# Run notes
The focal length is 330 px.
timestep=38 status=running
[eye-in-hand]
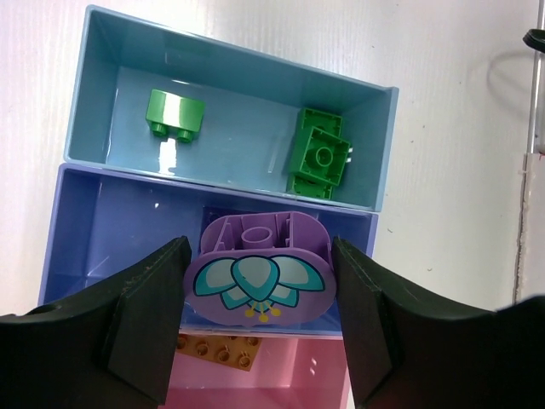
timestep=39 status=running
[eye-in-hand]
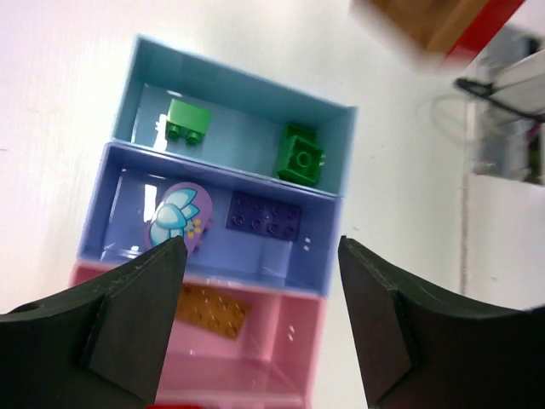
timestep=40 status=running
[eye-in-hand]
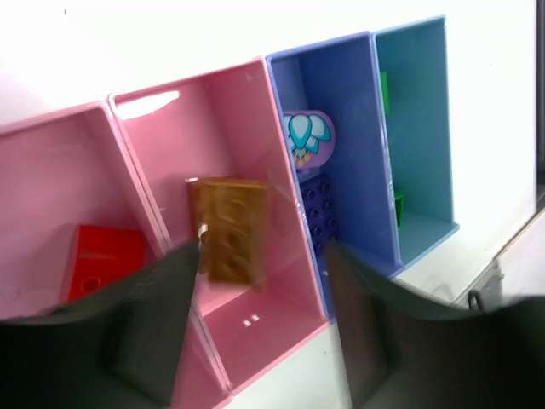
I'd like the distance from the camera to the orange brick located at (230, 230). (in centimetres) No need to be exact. 21
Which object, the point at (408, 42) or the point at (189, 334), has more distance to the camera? point at (408, 42)
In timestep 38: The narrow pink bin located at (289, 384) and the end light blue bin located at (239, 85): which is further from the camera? narrow pink bin
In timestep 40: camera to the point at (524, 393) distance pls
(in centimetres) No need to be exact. 4
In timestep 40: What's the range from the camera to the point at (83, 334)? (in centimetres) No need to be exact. 6
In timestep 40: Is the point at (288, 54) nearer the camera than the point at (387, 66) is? yes
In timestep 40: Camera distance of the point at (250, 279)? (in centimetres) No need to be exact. 21
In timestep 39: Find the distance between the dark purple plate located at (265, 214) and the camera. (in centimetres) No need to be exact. 30
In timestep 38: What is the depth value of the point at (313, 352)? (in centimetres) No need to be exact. 23
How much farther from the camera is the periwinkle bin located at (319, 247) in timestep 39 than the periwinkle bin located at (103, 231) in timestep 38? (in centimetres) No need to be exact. 4
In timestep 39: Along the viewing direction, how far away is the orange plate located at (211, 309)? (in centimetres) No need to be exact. 28
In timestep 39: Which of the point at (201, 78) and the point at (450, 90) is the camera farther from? point at (450, 90)
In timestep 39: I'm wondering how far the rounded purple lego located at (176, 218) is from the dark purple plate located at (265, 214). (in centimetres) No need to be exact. 8
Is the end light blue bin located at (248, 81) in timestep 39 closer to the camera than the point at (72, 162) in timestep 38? no
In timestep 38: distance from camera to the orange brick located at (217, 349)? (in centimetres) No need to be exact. 23
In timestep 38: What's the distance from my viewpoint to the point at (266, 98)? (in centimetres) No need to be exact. 24
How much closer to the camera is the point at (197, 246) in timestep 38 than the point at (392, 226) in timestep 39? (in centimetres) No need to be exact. 12
